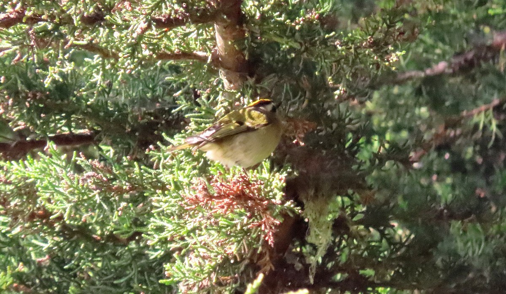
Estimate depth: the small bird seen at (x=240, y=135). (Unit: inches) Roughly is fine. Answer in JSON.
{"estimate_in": 20}
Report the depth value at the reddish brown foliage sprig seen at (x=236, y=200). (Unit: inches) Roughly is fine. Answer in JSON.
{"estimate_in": 17}
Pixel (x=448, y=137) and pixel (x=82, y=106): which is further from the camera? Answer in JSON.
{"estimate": "pixel (x=448, y=137)"}
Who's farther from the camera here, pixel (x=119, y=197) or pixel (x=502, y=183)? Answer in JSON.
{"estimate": "pixel (x=502, y=183)"}
